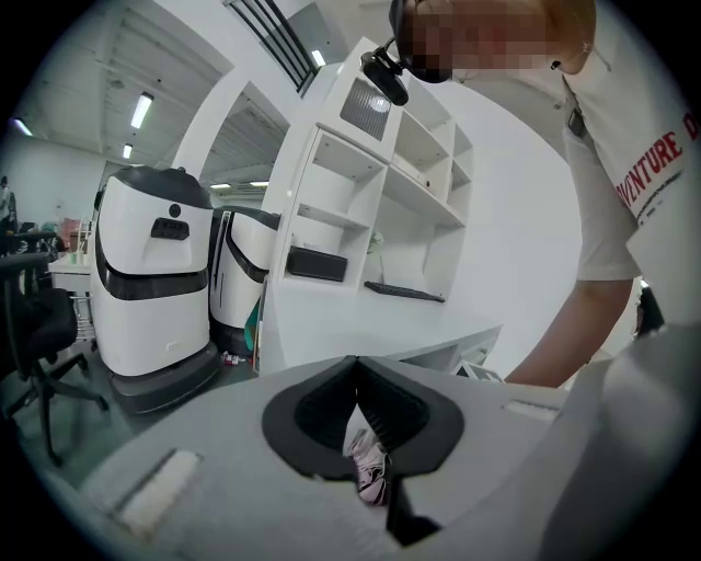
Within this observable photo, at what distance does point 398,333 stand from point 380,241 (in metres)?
0.46

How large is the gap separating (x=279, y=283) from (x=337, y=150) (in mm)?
493

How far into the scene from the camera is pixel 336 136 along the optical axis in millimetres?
441

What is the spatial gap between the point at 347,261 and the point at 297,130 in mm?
1939

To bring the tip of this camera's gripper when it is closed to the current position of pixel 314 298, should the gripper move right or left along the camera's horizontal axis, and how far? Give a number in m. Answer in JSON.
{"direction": "left", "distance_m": 0.099}

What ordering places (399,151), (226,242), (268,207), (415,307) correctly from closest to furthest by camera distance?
(415,307)
(399,151)
(226,242)
(268,207)

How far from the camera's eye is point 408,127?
24.30 inches

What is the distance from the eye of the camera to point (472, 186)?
87.6 centimetres

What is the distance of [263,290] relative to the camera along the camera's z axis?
40.91 inches

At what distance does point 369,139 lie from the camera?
479 mm

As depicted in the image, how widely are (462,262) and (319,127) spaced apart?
1.02 m

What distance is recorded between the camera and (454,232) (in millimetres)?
968

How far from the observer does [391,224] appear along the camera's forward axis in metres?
1.08

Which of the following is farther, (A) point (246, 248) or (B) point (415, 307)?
(A) point (246, 248)

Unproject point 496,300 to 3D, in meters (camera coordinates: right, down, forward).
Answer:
(0.802, 0.134, 0.750)

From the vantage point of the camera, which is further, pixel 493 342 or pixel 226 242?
pixel 226 242

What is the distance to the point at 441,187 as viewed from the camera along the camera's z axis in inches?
29.82

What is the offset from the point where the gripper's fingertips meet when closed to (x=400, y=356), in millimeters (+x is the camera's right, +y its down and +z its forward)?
(61, 63, 112)

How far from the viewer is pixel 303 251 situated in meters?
0.56

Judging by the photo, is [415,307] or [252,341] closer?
[415,307]

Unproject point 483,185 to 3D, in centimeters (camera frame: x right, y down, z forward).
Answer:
(86.0, -60.2, 84.0)

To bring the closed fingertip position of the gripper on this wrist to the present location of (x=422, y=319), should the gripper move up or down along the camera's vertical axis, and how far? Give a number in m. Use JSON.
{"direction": "down", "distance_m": 0.066}

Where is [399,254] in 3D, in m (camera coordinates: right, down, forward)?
(0.327, -0.157, 1.140)

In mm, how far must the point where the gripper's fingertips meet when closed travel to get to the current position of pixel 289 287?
366

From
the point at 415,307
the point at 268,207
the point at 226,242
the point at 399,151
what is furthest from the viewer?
the point at 268,207

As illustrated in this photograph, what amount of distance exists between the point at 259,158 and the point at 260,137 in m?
0.85

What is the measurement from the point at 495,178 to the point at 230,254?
1806 millimetres
